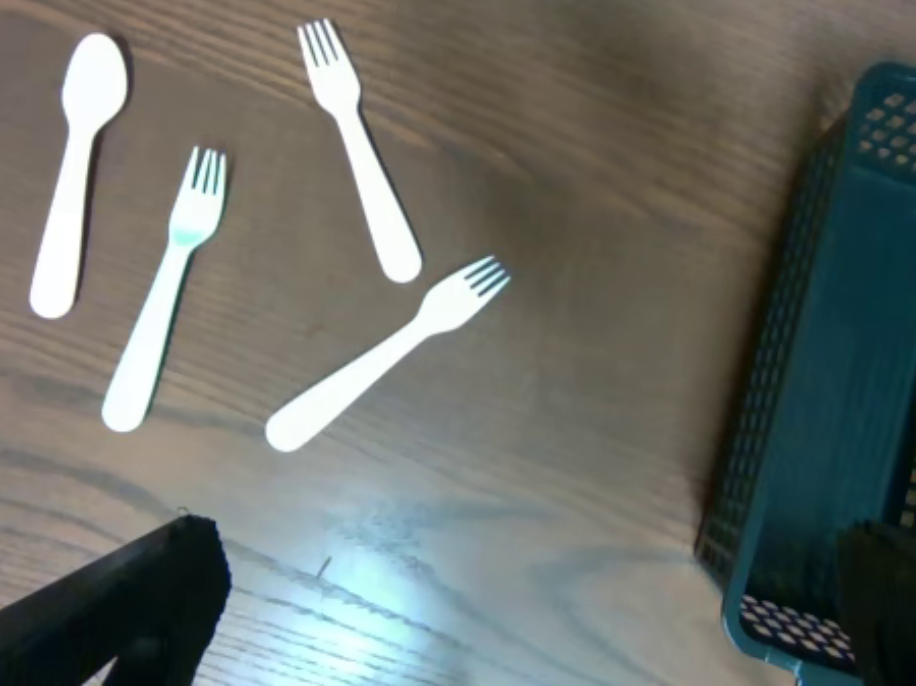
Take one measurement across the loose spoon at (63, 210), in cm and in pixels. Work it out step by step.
Real size ≈ 16.2 cm
Edges: (37, 314), (108, 38)
Apparent size = √((108 − 37)² + (314 − 38)²) = 285 px
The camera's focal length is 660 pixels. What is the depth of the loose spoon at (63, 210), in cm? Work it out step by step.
Depth = focal length × real size ÷ apparent size = 660 × 16.2 ÷ 285 = 37.5 cm
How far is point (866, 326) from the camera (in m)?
0.400
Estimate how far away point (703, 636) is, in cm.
37.2
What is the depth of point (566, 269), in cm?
38.9
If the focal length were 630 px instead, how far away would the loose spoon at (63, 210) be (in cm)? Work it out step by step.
Depth = focal length × real size ÷ apparent size = 630 × 16.2 ÷ 285 = 35.8 cm
